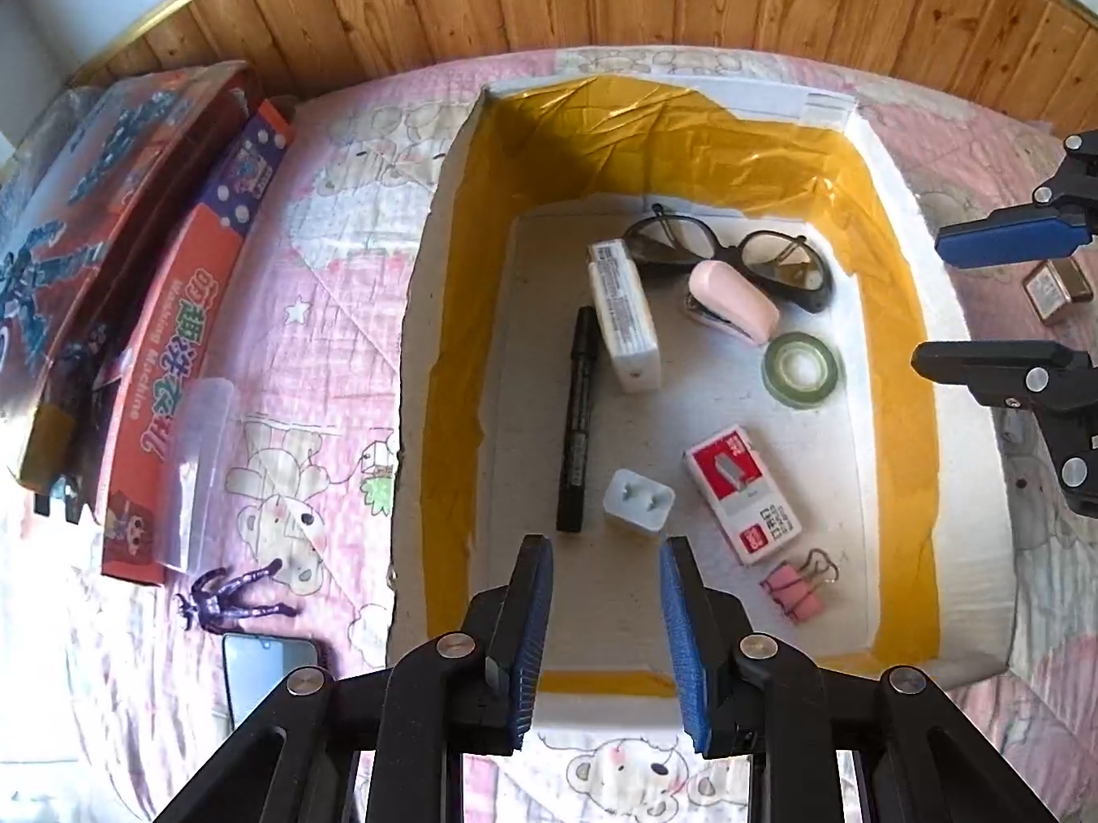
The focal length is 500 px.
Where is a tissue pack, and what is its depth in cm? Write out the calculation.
Pixel: (622, 315)
Opposite edges: (599, 324), (649, 309)
Size in the image = √((649 − 599)² + (324 − 309)²) = 52 px
True size ≈ 2.6 cm
Depth = focal length × true size / size in the image = 500 × 2.6 / 52 = 25.0 cm
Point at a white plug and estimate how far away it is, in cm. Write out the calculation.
Pixel: (639, 501)
Opposite edges: (606, 488), (668, 515)
Size in the image = √((668 − 606)² + (515 − 488)²) = 68 px
True size ≈ 3.2 cm
Depth = focal length × true size / size in the image = 500 × 3.2 / 68 = 23.5 cm
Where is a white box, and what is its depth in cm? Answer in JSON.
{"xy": [970, 501], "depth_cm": 16.4}
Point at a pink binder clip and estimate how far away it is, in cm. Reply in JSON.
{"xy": [793, 588], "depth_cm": 24.5}
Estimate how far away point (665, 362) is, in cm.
29.9
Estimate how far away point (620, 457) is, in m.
0.280
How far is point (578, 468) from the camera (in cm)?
27.0
